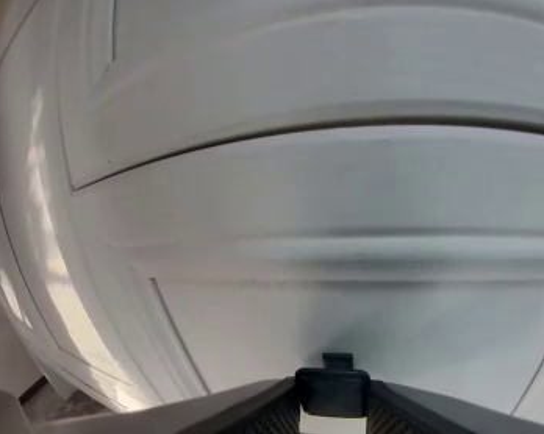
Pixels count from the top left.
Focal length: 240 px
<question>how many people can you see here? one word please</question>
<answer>zero</answer>
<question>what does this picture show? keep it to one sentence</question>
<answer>it's a close-up, wide-angle view of white panelled cabinet fronts, with the dark tips of a gripper at the bottom edge.</answer>
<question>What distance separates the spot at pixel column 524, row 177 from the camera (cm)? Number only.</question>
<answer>5.2</answer>
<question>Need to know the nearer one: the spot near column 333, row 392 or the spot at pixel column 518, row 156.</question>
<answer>spot at pixel column 518, row 156</answer>
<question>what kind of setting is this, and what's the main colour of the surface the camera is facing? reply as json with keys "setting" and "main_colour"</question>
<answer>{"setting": "indoors, up close to panelled cabinet fronts", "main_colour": "white"}</answer>
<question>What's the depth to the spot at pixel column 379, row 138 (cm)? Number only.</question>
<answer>7.1</answer>
